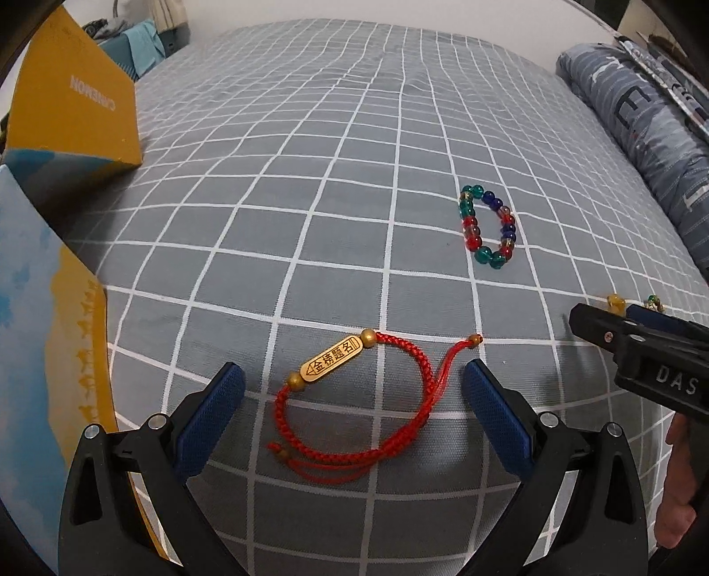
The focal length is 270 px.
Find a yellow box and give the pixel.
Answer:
[75,111]

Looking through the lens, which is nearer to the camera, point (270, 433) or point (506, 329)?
point (270, 433)

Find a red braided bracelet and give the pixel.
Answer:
(330,366)

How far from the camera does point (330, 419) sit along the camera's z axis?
0.340 ft

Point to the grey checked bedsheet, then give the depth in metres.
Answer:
[310, 177], 0.187 metres

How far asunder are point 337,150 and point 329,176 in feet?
0.137

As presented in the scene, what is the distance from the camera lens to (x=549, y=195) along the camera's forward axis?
0.207 metres

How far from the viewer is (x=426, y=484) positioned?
0.090 metres

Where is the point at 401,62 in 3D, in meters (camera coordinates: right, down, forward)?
(0.106, -0.499, 0.431)

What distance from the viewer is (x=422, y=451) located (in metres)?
0.097

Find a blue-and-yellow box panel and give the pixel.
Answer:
[44, 355]

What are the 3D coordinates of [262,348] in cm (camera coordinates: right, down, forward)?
(-4.1, 2.6, 11.8)

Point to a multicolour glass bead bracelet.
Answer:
(472, 242)

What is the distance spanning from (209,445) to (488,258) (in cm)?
16.9

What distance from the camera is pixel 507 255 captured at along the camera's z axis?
152 mm

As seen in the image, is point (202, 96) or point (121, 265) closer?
point (121, 265)

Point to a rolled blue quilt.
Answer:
[643, 133]

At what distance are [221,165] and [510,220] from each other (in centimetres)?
23.6

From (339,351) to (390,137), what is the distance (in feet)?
0.702

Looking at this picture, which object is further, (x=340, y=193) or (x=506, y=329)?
(x=340, y=193)

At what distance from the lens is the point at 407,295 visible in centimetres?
13.8

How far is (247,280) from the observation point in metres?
0.137

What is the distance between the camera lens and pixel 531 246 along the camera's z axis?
0.540ft
